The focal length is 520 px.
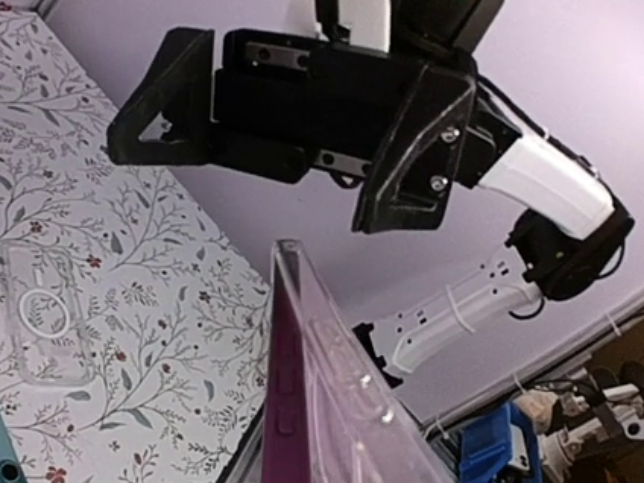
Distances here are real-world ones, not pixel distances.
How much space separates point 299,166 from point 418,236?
0.538 metres

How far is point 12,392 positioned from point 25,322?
0.243 feet

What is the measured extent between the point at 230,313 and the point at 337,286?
20.3 centimetres

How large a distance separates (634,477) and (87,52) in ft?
15.688

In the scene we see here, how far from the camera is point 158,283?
59.4 centimetres

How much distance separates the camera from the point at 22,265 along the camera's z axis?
1.466 ft

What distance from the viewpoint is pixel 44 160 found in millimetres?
555

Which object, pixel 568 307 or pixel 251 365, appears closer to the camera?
pixel 251 365

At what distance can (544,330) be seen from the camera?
764mm

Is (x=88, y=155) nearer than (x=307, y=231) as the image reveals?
Yes

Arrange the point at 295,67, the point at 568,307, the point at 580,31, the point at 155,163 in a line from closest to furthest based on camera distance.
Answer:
1. the point at 155,163
2. the point at 295,67
3. the point at 580,31
4. the point at 568,307

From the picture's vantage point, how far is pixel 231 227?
81.0cm

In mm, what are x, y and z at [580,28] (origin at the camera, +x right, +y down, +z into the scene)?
(363, -294, 620)

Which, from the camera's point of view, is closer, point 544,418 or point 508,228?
point 508,228

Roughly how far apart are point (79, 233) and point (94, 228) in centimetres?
2.6

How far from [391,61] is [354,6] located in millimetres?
32

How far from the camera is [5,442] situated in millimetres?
324

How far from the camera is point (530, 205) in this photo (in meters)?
0.411

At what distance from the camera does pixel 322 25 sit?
0.219 m

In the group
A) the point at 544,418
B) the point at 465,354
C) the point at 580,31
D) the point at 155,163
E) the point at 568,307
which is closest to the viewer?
the point at 155,163

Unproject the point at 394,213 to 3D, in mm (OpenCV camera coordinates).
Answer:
(24, -9, 174)

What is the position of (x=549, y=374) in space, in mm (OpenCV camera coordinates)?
(370, 212, 768)

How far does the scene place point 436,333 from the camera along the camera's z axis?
1.794 feet
